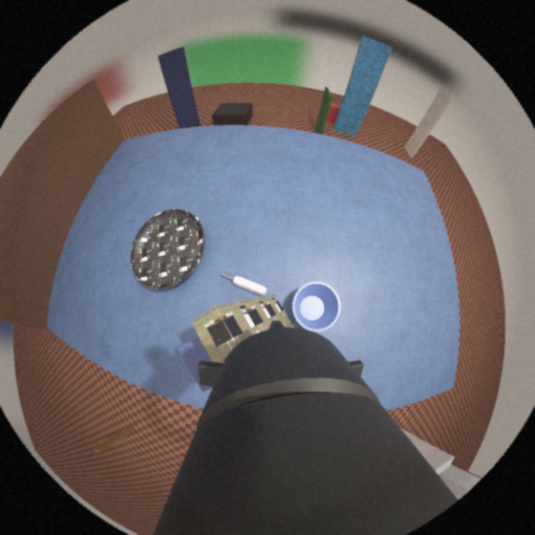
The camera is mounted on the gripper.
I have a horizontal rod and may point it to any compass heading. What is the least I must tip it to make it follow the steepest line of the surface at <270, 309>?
66 deg
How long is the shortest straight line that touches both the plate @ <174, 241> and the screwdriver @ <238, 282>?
5.6cm
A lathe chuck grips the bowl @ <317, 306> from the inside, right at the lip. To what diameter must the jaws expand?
9.3cm
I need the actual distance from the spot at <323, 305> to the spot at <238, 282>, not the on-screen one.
19.5cm
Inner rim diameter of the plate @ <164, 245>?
20.8cm
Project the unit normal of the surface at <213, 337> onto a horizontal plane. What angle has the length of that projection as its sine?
24 deg
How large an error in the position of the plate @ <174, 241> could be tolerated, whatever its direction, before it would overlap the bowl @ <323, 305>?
21.9cm
